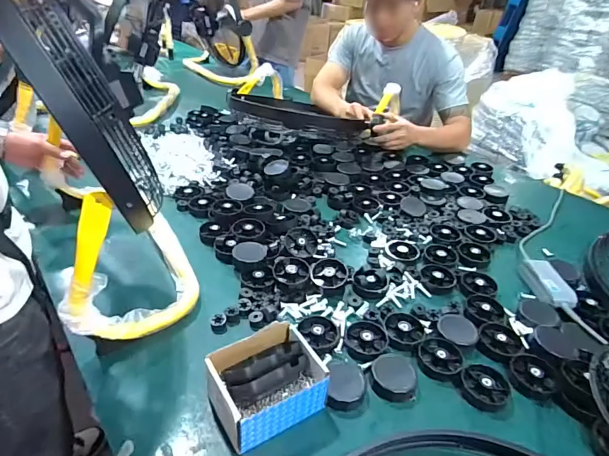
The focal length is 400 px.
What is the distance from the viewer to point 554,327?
65.9 cm

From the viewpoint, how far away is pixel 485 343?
2.123ft

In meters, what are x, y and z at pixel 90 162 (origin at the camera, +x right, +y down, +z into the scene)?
(-0.242, -0.075, 0.454)

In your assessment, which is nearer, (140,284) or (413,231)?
(140,284)

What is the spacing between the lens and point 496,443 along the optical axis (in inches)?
19.83

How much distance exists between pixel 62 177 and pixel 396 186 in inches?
31.49

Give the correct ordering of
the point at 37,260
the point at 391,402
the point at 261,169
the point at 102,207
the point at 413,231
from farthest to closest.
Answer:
the point at 261,169 > the point at 413,231 > the point at 37,260 > the point at 391,402 > the point at 102,207

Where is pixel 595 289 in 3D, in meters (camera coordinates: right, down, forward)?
(0.562, 0.119, 0.775)

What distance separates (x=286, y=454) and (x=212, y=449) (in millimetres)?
92

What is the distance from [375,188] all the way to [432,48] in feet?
1.910

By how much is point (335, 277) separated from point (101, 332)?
0.384 m

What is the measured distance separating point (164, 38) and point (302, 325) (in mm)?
1951

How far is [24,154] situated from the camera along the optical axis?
820mm

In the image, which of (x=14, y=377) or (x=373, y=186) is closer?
(x=14, y=377)

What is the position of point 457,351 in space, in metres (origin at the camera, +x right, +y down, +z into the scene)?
(0.242, 0.196, 0.634)

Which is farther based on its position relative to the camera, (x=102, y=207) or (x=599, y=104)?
(x=599, y=104)

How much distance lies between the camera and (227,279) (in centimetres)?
75.7

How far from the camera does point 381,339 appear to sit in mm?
641

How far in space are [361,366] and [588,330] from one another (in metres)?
0.391

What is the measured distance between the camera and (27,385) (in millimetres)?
650

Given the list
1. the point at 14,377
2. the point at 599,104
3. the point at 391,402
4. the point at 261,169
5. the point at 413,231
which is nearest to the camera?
the point at 391,402

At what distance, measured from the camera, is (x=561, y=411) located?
0.561 metres

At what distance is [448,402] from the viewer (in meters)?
0.555
